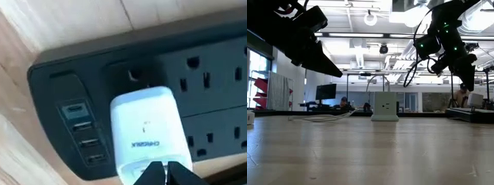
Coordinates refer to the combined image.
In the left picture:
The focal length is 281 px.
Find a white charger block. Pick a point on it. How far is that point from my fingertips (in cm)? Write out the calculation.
Where the fingertips would meet: at (168, 174), depth ≈ 10.9 cm
White charger block: at (147, 139), depth ≈ 13.2 cm
Forward = object depth - fingertip depth = 13.2 - 10.9 = 2.3 cm
Right of the fingertips ≈ -0.7 cm
Down from the fingertips ≈ -1.2 cm
Straight-line distance = √(forward² + right² + down²) = √(2.3² + (-0.7)² + (-1.2)²) = 2.7 cm
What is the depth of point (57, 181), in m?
0.245
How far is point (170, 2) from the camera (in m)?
0.164
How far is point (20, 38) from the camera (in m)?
0.166
